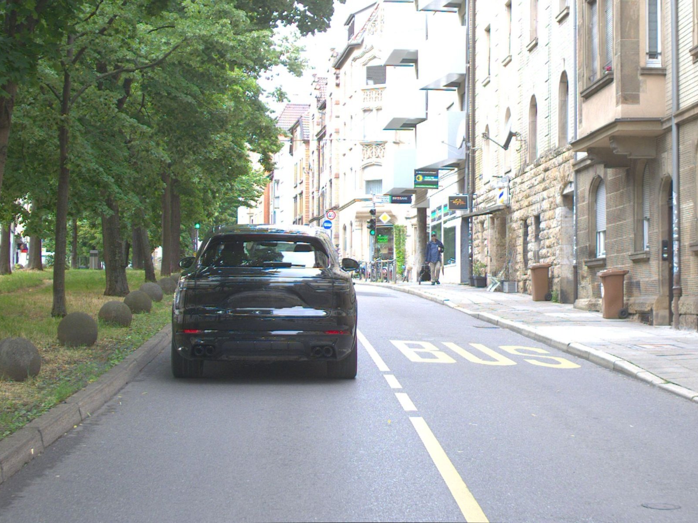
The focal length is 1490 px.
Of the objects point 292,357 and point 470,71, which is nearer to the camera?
point 292,357

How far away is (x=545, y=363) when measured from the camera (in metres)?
19.5

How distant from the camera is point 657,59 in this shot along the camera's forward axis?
84.4 feet

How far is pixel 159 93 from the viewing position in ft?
97.2

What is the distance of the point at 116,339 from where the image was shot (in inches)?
758

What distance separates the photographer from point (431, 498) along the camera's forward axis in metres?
8.94

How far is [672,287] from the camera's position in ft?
86.2

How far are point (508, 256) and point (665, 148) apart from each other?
68.7 ft

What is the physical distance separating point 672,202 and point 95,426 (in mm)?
16424

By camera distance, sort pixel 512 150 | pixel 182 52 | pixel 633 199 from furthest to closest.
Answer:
pixel 512 150 > pixel 633 199 > pixel 182 52

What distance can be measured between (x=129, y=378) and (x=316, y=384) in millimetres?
1968

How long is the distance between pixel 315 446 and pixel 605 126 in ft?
60.1

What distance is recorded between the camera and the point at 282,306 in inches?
581

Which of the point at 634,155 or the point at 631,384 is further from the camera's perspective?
the point at 634,155

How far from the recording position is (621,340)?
22.5 meters

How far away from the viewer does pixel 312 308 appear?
14.8 m

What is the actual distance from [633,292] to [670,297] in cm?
184

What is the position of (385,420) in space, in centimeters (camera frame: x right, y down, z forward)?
(31, 134, 1266)

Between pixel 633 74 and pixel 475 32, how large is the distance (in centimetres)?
2521

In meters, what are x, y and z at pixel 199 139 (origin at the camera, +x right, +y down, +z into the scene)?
(-3.34, -2.71, 33.50)

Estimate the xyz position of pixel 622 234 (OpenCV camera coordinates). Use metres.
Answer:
(5.53, -0.55, 30.14)

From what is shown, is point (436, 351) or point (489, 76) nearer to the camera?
point (436, 351)

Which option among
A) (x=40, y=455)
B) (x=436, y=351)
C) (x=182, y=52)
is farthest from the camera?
(x=182, y=52)
